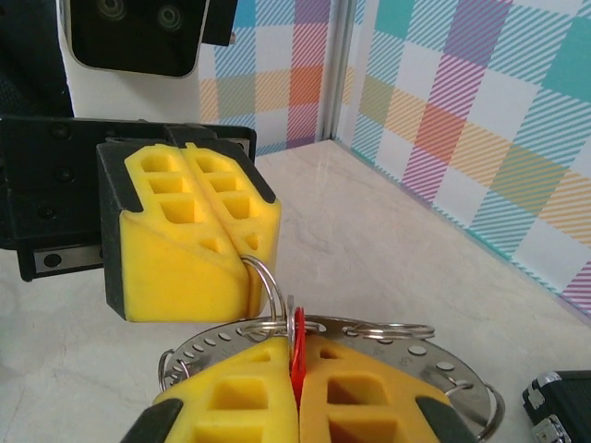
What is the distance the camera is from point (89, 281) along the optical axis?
0.504m

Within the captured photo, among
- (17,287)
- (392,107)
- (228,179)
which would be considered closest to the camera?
(228,179)

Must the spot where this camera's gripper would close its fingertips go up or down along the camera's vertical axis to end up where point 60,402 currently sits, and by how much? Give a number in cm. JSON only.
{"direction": "down", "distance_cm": 15.5}

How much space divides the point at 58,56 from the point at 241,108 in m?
0.634

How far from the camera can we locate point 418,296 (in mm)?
526

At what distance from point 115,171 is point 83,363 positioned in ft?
1.313

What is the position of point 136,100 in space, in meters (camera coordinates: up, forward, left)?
(0.049, 0.144, 0.062)

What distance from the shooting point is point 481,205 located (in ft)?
2.095

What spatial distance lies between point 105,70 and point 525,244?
651 mm

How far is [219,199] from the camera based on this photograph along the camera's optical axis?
0.113 meters

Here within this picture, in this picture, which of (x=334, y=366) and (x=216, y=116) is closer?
(x=334, y=366)

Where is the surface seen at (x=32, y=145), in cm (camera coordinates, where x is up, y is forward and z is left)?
(2.6, 12.0, 8.6)

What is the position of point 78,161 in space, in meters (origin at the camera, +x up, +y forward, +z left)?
(0.022, 0.130, 0.077)

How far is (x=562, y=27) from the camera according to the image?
47.0 centimetres

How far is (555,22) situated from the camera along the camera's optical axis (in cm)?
47.5

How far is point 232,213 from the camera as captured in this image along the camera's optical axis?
0.115 metres

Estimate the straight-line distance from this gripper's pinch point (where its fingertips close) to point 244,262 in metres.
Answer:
0.028

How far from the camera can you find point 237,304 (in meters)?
0.095

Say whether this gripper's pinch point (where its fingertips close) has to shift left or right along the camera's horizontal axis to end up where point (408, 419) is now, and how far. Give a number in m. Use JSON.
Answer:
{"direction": "right", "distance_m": 0.017}

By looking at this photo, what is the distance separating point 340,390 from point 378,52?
791mm

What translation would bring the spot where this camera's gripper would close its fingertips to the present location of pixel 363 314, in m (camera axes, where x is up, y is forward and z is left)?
(-0.090, 0.403, -0.097)

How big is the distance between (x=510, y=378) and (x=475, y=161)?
357 mm

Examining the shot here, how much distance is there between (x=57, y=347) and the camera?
42.6 cm

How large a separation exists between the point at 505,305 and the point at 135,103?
559mm

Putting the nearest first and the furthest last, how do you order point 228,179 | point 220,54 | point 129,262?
point 129,262 → point 228,179 → point 220,54

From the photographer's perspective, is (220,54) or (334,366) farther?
(220,54)

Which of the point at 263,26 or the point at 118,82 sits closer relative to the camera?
the point at 118,82
